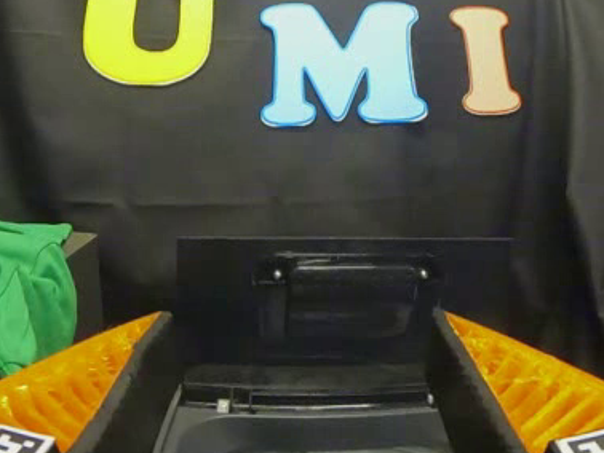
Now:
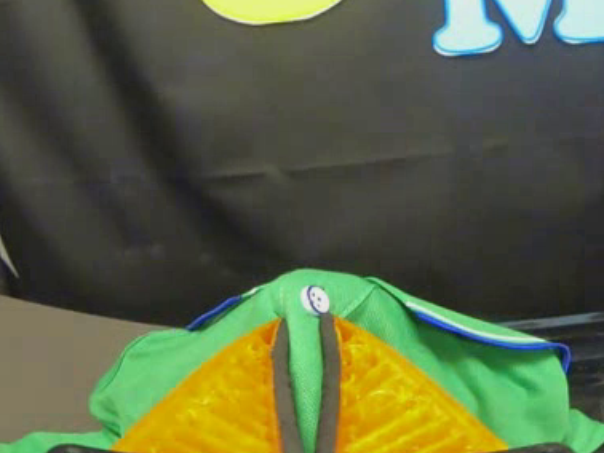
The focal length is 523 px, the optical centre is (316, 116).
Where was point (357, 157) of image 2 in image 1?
[185, 200]
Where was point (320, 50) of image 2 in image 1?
[170, 110]
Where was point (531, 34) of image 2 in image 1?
[339, 113]
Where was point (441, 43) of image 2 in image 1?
[267, 116]
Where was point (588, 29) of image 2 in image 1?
[386, 113]
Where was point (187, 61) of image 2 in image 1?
[64, 103]
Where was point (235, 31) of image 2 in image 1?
[106, 85]
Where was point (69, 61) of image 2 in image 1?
out of view
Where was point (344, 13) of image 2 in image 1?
[193, 84]
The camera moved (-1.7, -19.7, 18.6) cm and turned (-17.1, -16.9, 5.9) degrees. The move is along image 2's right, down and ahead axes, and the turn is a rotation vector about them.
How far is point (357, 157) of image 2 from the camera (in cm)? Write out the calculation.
Same point in image 1: (185, 200)
Lens distortion: too large to triangulate
Depth ≈ 91.5 cm
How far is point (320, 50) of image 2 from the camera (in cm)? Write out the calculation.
Same point in image 1: (170, 110)
Lens distortion: too large to triangulate
Depth ≈ 89.6 cm
